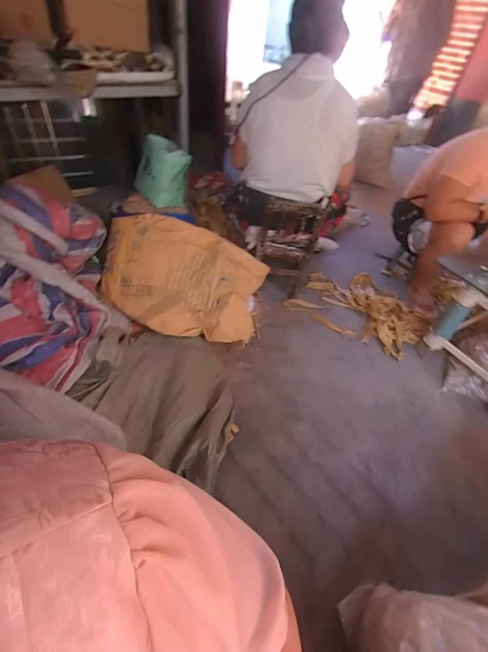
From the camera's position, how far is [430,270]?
1543 mm

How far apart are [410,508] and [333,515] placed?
0.252 meters

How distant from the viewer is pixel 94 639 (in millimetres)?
134

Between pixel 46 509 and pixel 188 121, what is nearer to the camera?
pixel 46 509

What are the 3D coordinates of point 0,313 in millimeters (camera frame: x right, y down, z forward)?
(-754, -37, 999)

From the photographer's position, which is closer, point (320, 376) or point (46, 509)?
point (46, 509)

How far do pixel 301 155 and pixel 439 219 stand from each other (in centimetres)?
72.0

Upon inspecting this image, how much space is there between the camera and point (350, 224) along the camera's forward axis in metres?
2.308

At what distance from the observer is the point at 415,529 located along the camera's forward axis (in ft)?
3.106

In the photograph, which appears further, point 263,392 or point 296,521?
point 263,392

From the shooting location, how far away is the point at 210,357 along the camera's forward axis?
1.256 meters

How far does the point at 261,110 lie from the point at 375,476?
1321 mm

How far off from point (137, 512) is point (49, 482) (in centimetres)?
4.3

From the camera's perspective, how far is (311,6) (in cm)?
98.8

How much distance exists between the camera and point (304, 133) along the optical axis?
1.202 meters

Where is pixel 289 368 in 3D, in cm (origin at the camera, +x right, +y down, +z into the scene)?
(18.8, 17.6, 133.9)

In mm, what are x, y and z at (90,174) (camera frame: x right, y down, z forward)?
(-1008, -998, 2123)

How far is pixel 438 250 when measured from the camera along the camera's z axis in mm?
1445

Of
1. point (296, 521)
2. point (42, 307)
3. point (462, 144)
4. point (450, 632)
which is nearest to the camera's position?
point (450, 632)

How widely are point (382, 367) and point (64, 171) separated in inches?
86.99

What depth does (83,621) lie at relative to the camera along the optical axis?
0.436 feet

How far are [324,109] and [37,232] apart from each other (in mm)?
1083

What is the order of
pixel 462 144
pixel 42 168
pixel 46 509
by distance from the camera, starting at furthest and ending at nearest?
pixel 42 168, pixel 462 144, pixel 46 509
